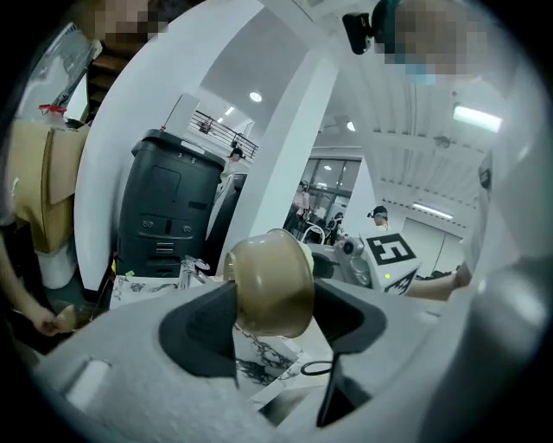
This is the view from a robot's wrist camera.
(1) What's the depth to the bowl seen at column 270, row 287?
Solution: 8.1cm.
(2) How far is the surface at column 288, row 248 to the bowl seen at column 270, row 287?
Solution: 3.1cm.
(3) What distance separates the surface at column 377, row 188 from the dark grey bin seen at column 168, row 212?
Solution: 437.9cm.
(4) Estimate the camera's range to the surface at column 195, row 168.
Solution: 64.2cm.
